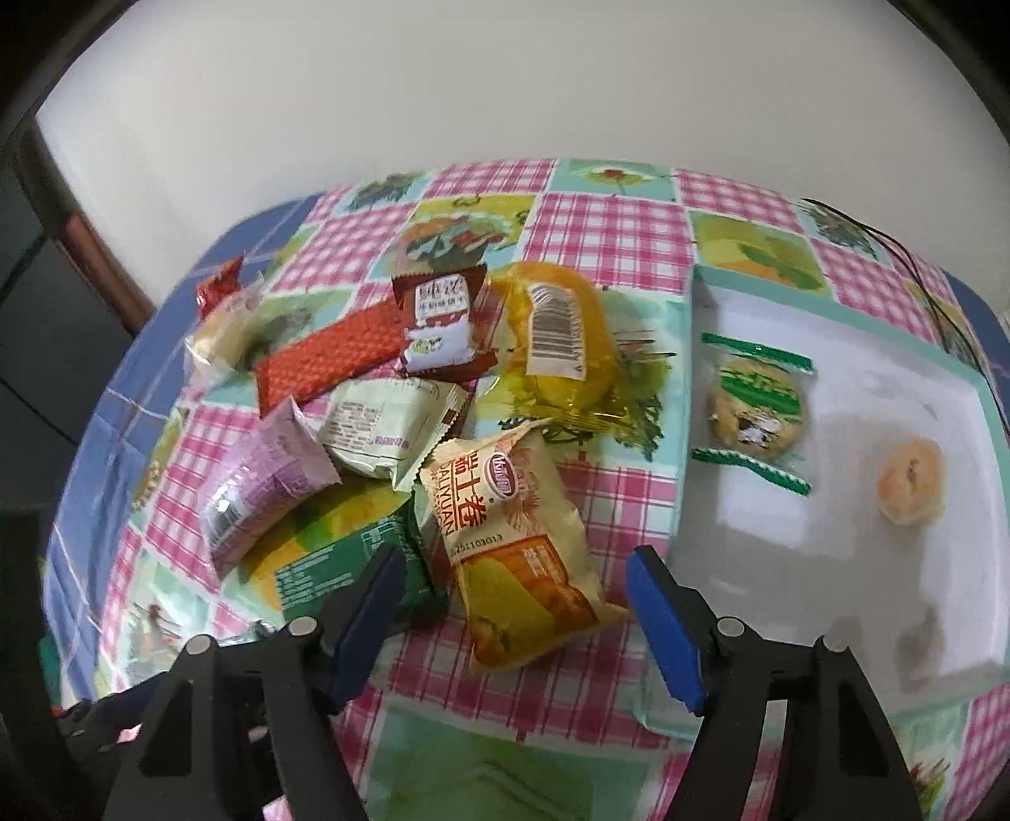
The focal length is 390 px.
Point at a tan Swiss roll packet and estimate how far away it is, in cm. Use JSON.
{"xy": [528, 580], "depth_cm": 12.2}
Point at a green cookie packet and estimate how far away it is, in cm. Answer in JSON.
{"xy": [331, 568], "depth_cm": 14.2}
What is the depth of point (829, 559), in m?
0.130
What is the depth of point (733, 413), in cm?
15.1
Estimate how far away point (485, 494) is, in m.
0.138
